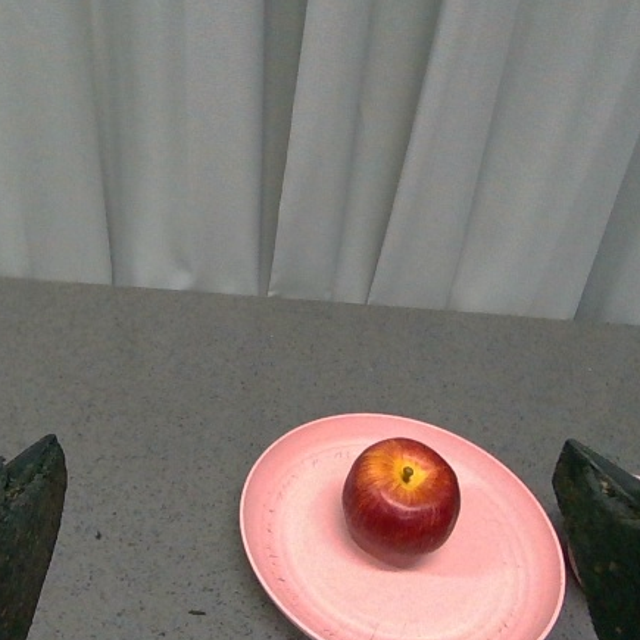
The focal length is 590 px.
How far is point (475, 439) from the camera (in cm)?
54.3
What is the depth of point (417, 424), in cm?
50.7
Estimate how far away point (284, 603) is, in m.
0.368
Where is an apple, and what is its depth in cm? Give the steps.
Pixel: (400, 487)
Edge pixels: (347, 474), (454, 528)
Size in pixels = √((454 - 347)² + (528 - 474)²) = 120 px
Actual size ≈ 7.6 cm
Distance = focal length · actual size / size in pixels = 590 · 7.6 / 120 = 37.4 cm
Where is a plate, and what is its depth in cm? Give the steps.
Pixel: (459, 617)
Edge pixels: (250, 472), (553, 623)
Size in pixels = √((553 - 250)² + (623 - 472)²) = 339 px
Actual size ≈ 22.2 cm
Distance = focal length · actual size / size in pixels = 590 · 22.2 / 339 = 38.6 cm
